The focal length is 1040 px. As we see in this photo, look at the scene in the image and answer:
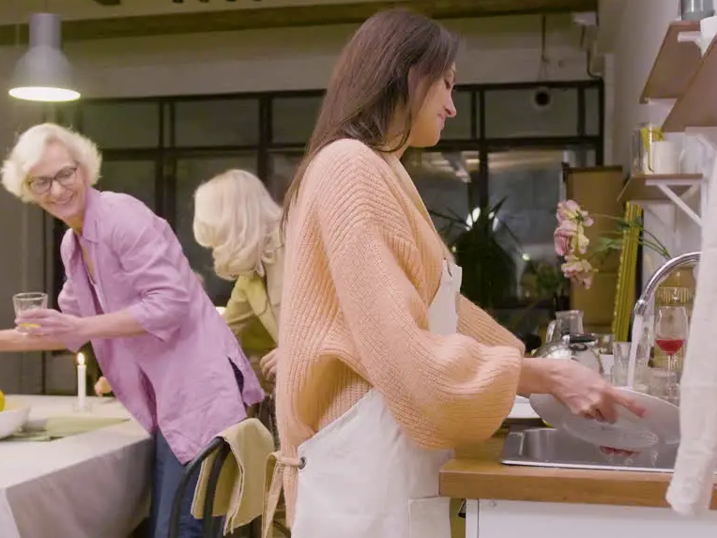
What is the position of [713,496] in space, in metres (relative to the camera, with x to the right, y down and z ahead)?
(0.47, 0.30, 1.38)

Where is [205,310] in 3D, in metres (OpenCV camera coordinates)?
(-0.41, 0.11, 2.76)

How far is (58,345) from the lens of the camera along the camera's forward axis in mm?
2636

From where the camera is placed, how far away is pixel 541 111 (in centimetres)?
850

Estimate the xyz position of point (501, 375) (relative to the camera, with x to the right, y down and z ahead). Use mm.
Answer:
(188, 139, 1365)

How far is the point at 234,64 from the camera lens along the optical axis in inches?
352

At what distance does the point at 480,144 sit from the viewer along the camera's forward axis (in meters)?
8.51

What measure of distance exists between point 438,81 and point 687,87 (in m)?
0.76

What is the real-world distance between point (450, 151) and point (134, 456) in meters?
6.21

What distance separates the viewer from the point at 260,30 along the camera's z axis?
859cm

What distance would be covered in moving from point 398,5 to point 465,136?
1.38 m

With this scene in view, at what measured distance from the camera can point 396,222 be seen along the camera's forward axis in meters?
1.40

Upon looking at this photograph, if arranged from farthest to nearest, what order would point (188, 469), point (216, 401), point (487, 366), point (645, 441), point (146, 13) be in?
point (146, 13) → point (216, 401) → point (188, 469) → point (645, 441) → point (487, 366)

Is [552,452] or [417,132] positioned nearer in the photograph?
[417,132]

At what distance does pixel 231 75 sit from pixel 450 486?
25.8 ft

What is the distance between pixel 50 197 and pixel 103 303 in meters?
0.30

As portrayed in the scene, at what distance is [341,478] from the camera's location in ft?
4.73

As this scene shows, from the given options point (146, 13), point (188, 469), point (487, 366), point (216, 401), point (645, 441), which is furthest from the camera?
point (146, 13)

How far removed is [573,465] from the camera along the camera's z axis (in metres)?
1.50

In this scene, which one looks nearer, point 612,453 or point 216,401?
point 612,453

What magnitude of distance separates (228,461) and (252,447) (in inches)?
2.9

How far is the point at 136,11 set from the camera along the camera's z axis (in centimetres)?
812
